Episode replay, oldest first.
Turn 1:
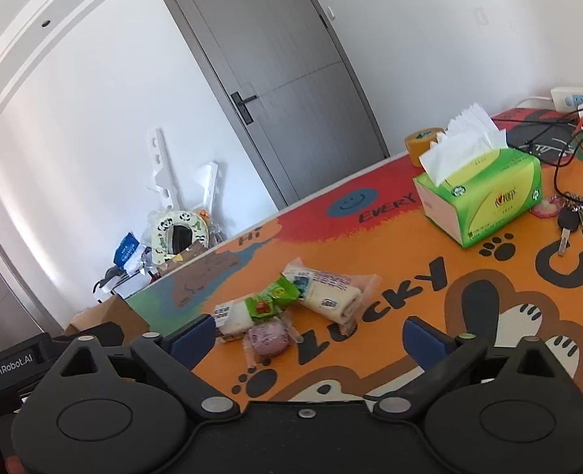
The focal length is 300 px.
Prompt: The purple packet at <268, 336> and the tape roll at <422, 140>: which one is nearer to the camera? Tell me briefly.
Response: The purple packet is nearer.

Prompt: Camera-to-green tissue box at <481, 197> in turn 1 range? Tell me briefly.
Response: That's 25.1 cm.

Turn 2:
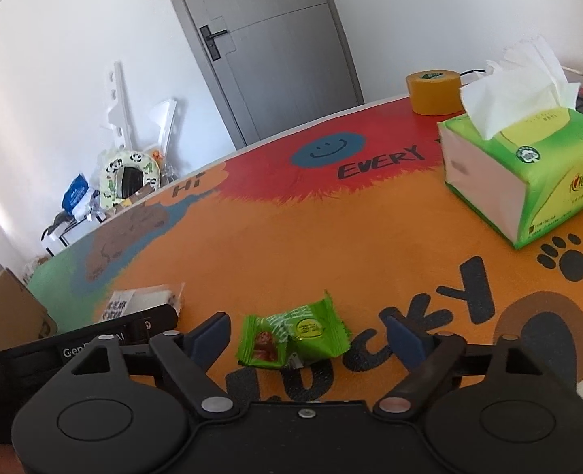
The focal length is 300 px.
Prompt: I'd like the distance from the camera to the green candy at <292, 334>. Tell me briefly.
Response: Approximately 13.5 cm.

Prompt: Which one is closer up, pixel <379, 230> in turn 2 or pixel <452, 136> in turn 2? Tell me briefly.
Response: The closer one is pixel <452, 136> in turn 2.

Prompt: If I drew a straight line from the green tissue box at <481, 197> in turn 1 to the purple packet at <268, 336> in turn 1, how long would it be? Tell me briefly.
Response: About 25.0 cm apart.

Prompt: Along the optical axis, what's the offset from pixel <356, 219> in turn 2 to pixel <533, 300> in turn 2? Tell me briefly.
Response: Depth difference is -11.0 cm.

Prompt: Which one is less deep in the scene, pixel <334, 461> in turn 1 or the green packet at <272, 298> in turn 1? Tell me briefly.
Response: Pixel <334, 461> in turn 1, I think.

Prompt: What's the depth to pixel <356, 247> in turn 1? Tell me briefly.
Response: About 38.9 cm from the camera.

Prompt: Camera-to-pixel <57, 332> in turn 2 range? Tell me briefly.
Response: About 27.0 cm from the camera.

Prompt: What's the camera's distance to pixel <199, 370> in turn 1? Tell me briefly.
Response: 32.7 cm from the camera.

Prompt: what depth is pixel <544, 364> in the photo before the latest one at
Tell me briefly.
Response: 5.8 cm or so.

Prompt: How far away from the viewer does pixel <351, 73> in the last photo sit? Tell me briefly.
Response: The depth is 165.7 cm.

